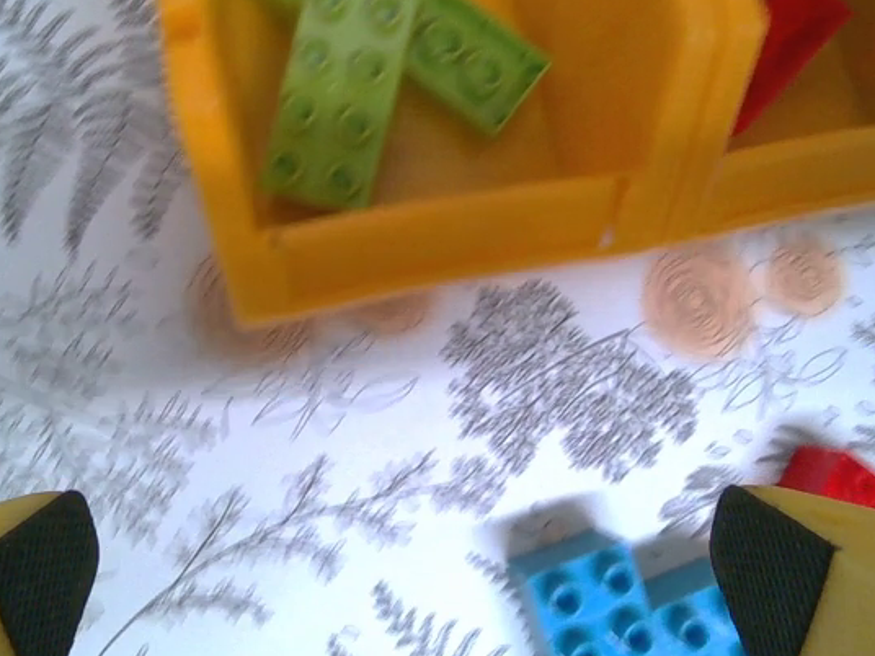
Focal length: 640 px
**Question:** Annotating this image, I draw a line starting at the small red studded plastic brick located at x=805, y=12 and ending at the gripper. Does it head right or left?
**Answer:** left

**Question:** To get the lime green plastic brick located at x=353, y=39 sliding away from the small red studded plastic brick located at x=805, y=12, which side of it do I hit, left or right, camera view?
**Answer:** right

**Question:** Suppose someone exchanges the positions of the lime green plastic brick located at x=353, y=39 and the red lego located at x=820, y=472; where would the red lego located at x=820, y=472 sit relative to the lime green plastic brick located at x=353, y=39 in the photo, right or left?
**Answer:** left

